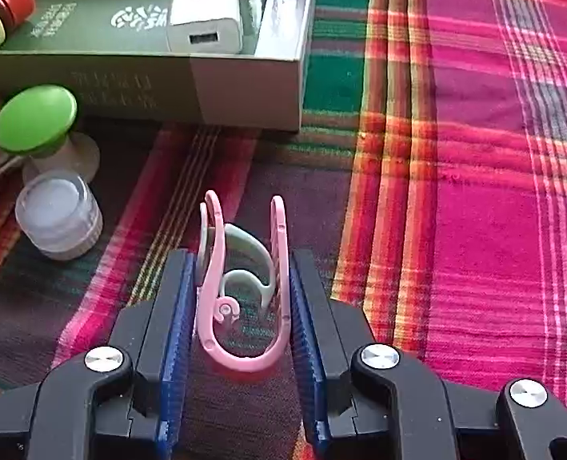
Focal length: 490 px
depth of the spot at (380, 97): 19 cm
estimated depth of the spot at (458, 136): 18 cm
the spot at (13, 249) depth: 16 cm
